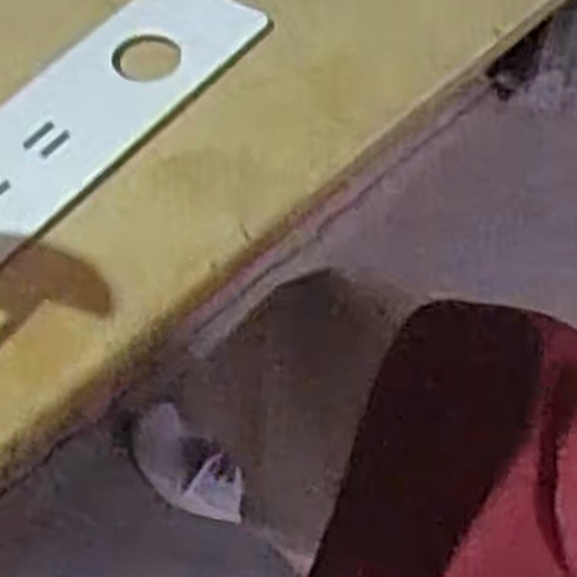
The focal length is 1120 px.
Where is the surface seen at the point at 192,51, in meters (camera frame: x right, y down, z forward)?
(-0.032, -0.079, 0.379)

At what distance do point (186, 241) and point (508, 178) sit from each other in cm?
102.6

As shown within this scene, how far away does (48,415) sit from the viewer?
29.7 centimetres

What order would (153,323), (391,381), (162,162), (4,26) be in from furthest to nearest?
(391,381), (4,26), (162,162), (153,323)

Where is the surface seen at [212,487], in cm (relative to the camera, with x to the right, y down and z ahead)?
(-7.2, 18.7, 103.5)

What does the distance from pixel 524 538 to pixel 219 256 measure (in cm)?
22.1

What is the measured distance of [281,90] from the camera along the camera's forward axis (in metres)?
0.371

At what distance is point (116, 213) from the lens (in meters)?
0.335

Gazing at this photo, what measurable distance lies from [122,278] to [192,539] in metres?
0.764

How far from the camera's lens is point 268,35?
1.256 feet

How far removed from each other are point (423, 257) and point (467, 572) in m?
0.813

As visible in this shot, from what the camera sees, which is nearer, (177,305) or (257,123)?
(177,305)

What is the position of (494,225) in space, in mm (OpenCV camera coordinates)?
(232, -71, 1278)

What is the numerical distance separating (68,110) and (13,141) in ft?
0.067

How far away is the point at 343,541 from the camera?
531 mm

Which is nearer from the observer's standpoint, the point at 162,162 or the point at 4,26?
the point at 162,162

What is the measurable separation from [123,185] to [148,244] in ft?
0.084

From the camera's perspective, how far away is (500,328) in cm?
54.5

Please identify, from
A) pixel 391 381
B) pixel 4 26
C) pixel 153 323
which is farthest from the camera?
pixel 391 381

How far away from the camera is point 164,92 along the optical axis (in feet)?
1.206

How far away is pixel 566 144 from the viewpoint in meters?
1.356

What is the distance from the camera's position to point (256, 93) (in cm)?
36.9

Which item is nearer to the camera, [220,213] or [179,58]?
[220,213]
